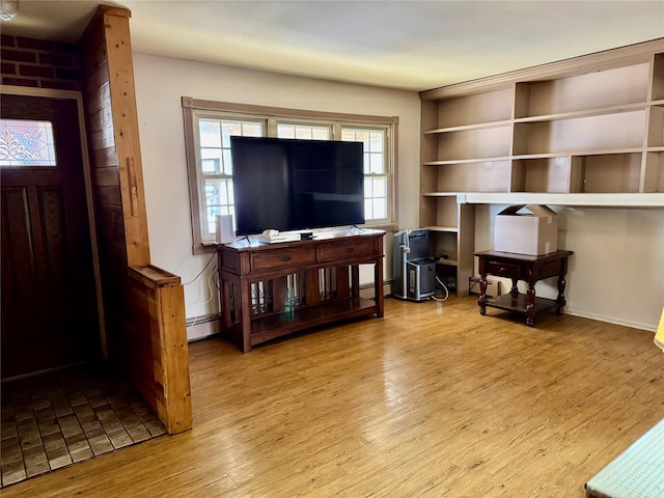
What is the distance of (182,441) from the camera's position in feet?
7.72

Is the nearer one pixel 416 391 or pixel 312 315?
pixel 416 391

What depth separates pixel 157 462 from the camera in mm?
2178

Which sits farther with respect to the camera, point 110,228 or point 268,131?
point 268,131

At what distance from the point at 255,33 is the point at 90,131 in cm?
139

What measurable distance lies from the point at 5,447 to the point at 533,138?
4.91m

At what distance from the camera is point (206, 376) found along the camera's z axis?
3.15 metres

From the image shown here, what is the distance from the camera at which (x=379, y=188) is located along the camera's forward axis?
506 cm

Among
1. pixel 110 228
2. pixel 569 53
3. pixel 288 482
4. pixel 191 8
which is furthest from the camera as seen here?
pixel 569 53

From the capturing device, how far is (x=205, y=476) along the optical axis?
2.06 meters

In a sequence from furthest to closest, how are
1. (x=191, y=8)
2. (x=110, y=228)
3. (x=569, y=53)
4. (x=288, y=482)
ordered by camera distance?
(x=569, y=53), (x=110, y=228), (x=191, y=8), (x=288, y=482)

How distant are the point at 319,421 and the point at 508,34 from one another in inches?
115

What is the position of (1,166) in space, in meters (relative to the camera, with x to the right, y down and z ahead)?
(-2.27, -0.57, 2.98)

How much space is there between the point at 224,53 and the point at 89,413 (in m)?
2.74

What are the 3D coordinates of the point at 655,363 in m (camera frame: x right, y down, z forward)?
(2.35, 0.83, 3.16)

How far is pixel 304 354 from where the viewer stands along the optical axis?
11.5 feet

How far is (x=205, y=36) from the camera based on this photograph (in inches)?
119

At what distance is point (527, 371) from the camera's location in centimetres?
310

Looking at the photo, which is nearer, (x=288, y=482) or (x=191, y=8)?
(x=288, y=482)

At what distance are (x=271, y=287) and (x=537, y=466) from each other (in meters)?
2.66

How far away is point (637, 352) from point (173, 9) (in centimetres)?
406

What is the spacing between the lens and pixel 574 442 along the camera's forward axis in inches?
89.0

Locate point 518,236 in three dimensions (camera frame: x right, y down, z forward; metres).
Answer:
(1.79, -0.12, 4.17)
